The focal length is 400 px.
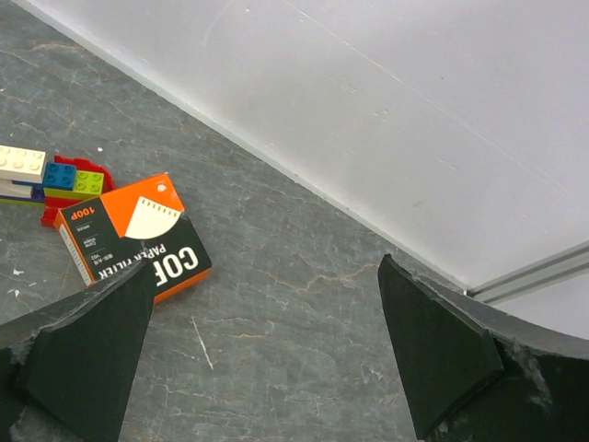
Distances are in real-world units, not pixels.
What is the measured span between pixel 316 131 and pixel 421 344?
0.54 metres

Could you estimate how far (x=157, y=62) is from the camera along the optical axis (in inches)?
24.88

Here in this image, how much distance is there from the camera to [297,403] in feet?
1.66

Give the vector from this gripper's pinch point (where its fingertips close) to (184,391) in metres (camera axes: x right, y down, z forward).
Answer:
(-0.119, 0.183, 0.308)

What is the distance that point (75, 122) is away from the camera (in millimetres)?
559

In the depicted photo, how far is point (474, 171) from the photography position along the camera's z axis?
571 mm

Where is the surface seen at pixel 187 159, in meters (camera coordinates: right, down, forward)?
(-0.167, -0.095, 0.609)

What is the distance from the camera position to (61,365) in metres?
0.08

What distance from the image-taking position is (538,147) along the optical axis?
514mm

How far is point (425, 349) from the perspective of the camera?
0.358 feet

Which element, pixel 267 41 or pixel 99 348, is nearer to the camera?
pixel 99 348

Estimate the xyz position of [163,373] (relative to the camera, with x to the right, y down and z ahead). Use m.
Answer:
(-0.154, 0.179, 0.457)

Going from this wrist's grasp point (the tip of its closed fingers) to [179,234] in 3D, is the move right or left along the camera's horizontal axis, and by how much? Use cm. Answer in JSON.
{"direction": "left", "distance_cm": 12.9}

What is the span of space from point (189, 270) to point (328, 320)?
224 millimetres

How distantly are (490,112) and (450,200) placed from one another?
156 millimetres

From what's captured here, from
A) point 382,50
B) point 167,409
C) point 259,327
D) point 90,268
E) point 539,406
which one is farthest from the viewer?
point 259,327

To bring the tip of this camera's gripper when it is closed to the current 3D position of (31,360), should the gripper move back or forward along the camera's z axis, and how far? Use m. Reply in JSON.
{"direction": "back", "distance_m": 0.078}

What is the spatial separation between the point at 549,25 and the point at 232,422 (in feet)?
1.81

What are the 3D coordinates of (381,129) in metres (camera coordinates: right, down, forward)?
(0.123, -0.131, 0.577)

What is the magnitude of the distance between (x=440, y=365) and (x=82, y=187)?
1.558ft

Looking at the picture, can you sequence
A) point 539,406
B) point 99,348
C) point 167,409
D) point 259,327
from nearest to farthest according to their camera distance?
point 539,406
point 99,348
point 167,409
point 259,327

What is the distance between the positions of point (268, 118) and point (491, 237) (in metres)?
0.40

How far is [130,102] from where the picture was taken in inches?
24.22

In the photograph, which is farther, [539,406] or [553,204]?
[553,204]

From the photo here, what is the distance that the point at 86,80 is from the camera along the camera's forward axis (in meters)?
0.60

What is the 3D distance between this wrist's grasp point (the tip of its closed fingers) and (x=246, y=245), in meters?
0.44

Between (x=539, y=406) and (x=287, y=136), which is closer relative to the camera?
(x=539, y=406)
